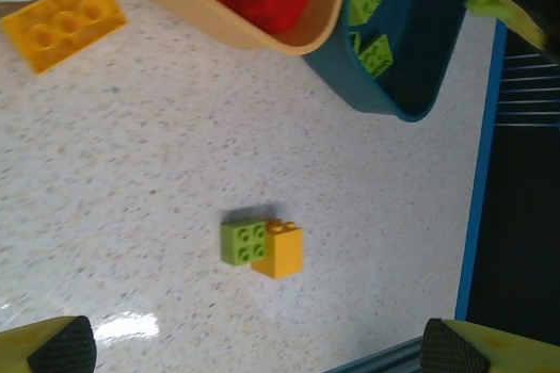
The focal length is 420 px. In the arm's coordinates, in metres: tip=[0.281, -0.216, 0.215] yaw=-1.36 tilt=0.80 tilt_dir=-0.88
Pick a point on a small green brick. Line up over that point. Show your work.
Small green brick: pixel (243, 238)
Spot straight below the gripper: (28, 211)
Error right in the image ≈ 0.148 m
Error up in the image ≈ -0.038 m
Image right, in the arm's axes = (cos(yaw), sin(yaw)) = (cos(-1.36), sin(-1.36)) = (0.209, -0.978)
Image up, in the arm's axes = (-sin(yaw), cos(yaw)) = (0.978, 0.209)
Move = error right × image right + error up × image up = 0.148 × (0.209, -0.978) + (-0.038) × (0.978, 0.209) = (-0.006, -0.153) m
New position = tip + move = (0.281, -0.216) + (-0.006, -0.153) = (0.275, -0.369) m
Length of the move = √((-0.006)² + (-0.153)²) = 0.153 m
Lined up to begin with (within 0.02 m)? 0.153 ≥ 0.02, so no
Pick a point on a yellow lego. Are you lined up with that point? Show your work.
Yellow lego: pixel (67, 21)
Spot straight below the gripper: (28, 211)
Error right in the image ≈ 0.021 m
Error up in the image ≈ 0.108 m
Image right, in the arm's axes = (cos(yaw), sin(yaw)) = (cos(-1.36), sin(-1.36)) = (0.209, -0.978)
Image up, in the arm's axes = (-sin(yaw), cos(yaw)) = (0.978, 0.209)
Move = error right × image right + error up × image up = 0.021 × (0.209, -0.978) + 0.108 × (0.978, 0.209) = (0.110, 0.002) m
New position = tip + move = (0.281, -0.216) + (0.110, 0.002) = (0.391, -0.214) m
Length of the move = √(0.110² + 0.002²) = 0.110 m
Lined up (within 0.02 m)? 0.110 ≥ 0.02, so no
